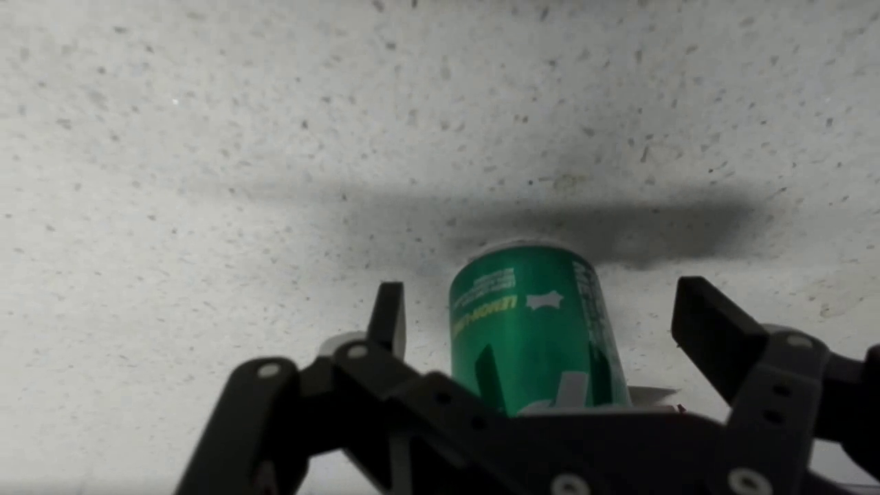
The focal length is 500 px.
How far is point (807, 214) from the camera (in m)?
0.17
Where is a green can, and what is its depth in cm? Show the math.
Position in the image: (533, 309)
Opposite edges: (449, 334), (610, 322)
Apparent size = sqrt((610 - 449)^2 + (334 - 322)^2) = 161 px
Real size: about 5.4 cm
Distance from the camera = focal length * real size / apparent size = 500 * 5.4 / 161 = 16.8 cm
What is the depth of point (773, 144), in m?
0.15
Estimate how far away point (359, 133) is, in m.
0.14
